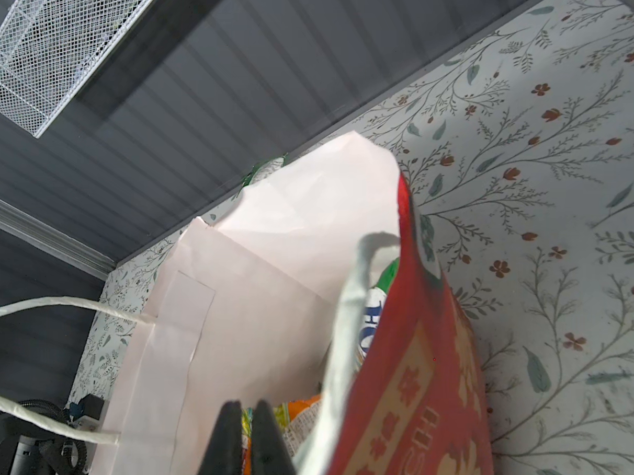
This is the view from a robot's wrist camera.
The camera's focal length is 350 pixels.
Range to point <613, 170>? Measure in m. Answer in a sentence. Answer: Looking through the camera, point <613, 170> is about 0.380 m away.
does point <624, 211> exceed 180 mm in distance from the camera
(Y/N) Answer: Y.
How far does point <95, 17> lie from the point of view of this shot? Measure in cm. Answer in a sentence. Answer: The distance between the lens and point <95, 17> is 37.7 cm.
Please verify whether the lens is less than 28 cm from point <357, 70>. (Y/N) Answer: N.
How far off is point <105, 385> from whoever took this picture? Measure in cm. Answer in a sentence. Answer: The depth of point <105, 385> is 68.6 cm.
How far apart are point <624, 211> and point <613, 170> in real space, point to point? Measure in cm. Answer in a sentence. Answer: Point <624, 211> and point <613, 170> sit about 4.1 cm from each other.
